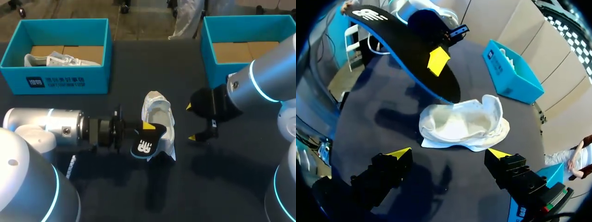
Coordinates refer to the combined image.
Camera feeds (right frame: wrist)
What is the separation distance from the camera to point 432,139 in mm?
213

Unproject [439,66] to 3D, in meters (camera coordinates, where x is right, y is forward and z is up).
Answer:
(-0.007, 0.132, 0.062)

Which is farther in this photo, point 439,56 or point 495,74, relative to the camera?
point 495,74

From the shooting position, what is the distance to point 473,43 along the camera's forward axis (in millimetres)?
689

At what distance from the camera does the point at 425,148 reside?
25.9cm

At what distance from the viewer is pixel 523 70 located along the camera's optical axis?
20.46 inches

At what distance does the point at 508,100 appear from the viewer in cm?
43.4

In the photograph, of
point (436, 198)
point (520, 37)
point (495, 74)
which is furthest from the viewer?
point (520, 37)

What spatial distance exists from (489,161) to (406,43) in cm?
16.0

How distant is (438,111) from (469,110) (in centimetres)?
8.1

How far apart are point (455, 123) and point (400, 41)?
22.1cm

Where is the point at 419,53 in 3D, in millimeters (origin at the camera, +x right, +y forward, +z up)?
(-32, 115, 74)

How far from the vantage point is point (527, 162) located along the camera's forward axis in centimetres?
29.2

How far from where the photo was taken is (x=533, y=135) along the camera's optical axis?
0.368m

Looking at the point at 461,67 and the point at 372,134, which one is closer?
the point at 372,134

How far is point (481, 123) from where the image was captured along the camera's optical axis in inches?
10.04

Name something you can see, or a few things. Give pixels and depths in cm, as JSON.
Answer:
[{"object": "shoe", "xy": [464, 121], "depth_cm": 27.8}, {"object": "insole", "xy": [408, 47], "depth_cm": 10.0}]

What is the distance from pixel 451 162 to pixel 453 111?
138 millimetres
